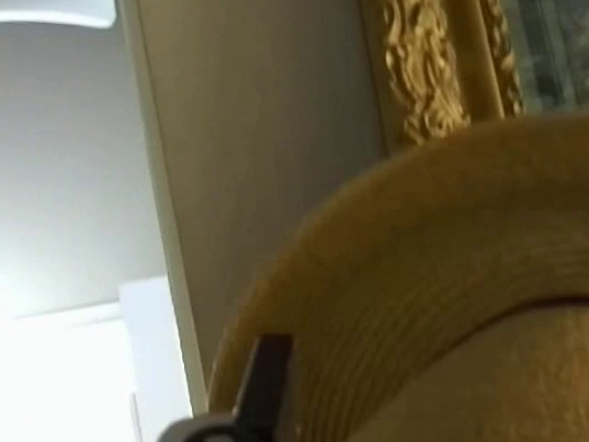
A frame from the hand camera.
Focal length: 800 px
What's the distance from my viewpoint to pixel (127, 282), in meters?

That's 2.159 meters.

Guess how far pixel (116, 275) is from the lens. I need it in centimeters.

I'd estimate 215.9 centimeters.

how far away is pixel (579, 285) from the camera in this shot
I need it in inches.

Depth: 9.3 inches.

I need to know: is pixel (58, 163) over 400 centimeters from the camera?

No.

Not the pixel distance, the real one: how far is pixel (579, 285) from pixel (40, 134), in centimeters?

My estimate is 208.6 centimeters.

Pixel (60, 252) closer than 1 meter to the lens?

No.

